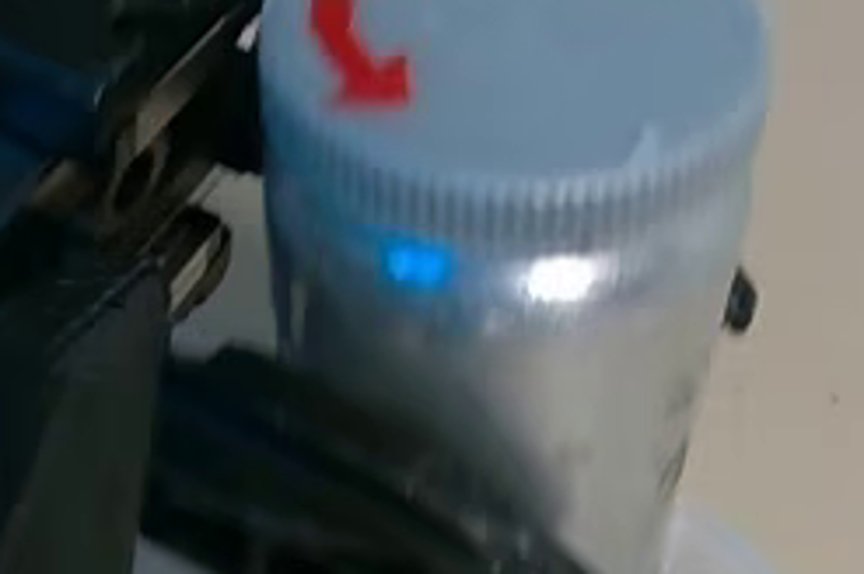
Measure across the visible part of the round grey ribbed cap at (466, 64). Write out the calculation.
Real size ≈ 5.4 cm
Opposite edges: (260, 64), (767, 64)
Apparent size = 767 − 260 = 507 px
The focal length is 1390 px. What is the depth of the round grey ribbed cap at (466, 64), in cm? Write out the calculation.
Distance from the camera = focal length × real size / apparent size = 1390 × 5.4 / 507 = 14.8 cm
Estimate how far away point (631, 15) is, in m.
0.150
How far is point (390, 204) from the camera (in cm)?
13.9
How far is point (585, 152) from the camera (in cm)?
13.7
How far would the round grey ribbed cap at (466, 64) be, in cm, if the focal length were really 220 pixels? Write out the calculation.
Distance from the camera = focal length × real size / apparent size = 220 × 5.4 / 507 = 2.3 cm
